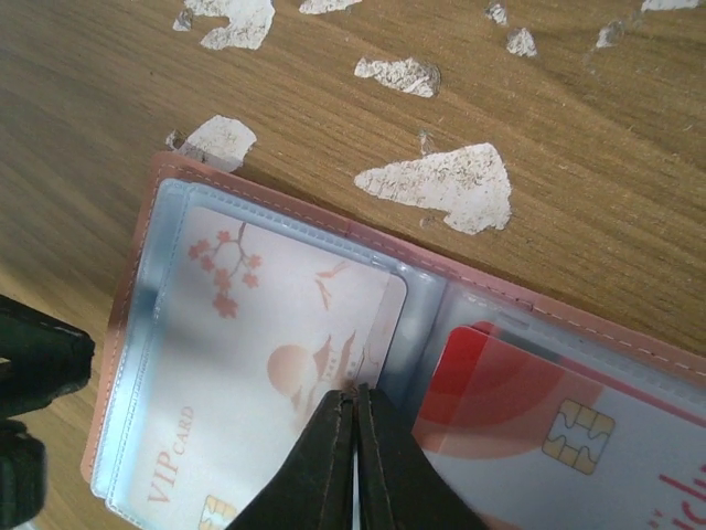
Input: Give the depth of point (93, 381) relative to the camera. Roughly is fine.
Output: ~14cm
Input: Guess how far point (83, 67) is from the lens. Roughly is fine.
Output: ~13cm
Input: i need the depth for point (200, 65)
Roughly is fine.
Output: ~11cm
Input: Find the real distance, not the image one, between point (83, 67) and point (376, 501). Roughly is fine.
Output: ~15cm
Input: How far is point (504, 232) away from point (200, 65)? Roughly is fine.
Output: ~9cm
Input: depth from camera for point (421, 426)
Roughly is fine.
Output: ~8cm
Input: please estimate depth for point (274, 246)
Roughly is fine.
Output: ~9cm
